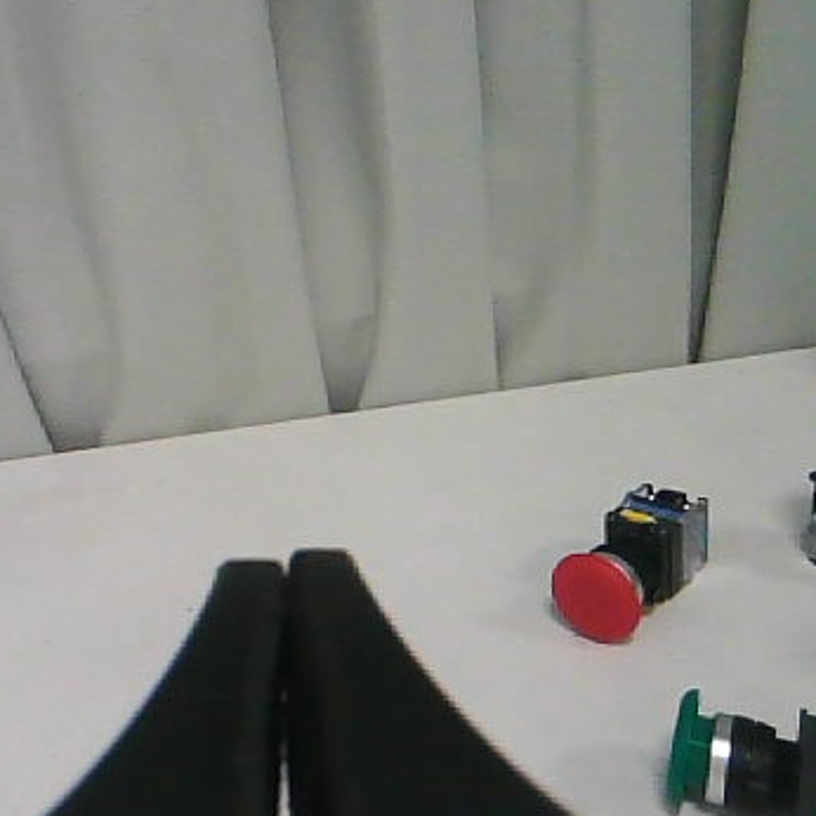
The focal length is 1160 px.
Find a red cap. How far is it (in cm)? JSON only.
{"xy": [595, 588], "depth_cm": 44.0}
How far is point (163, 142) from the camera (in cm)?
58.3
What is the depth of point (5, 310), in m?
0.618
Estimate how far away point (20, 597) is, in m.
0.519
